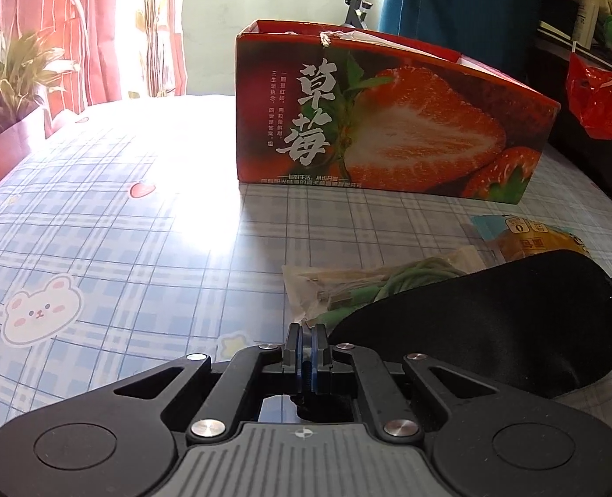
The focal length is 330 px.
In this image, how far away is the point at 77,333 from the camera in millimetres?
154

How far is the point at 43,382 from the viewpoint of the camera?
0.414 ft

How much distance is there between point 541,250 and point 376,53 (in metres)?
0.19

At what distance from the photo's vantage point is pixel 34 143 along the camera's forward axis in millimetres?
331

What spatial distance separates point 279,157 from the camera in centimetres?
26.4

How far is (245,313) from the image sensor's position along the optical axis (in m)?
0.18

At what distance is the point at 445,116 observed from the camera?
0.24m

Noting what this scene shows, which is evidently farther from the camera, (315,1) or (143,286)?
(315,1)

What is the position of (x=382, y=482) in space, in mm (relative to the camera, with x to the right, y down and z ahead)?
(13, 39, 44)

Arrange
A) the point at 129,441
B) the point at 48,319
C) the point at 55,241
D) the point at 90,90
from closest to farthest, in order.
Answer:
the point at 129,441 < the point at 48,319 < the point at 55,241 < the point at 90,90

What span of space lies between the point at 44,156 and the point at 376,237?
40.6cm

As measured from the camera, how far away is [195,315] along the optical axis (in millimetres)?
177

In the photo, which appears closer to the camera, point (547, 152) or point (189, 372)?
point (189, 372)

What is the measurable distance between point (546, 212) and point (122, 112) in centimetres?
60.1

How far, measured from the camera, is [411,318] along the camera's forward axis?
169 millimetres

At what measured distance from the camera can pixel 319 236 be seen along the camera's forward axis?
9.39 inches

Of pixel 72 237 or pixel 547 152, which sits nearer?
pixel 72 237

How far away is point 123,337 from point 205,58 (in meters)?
1.99

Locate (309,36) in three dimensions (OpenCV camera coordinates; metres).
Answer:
(0.003, -0.151, 0.198)

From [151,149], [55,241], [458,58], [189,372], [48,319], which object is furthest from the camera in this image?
[458,58]

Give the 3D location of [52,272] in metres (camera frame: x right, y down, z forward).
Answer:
(-0.182, 0.016, 0.183)

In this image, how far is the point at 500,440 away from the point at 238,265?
0.18m

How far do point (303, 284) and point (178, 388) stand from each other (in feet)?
0.44
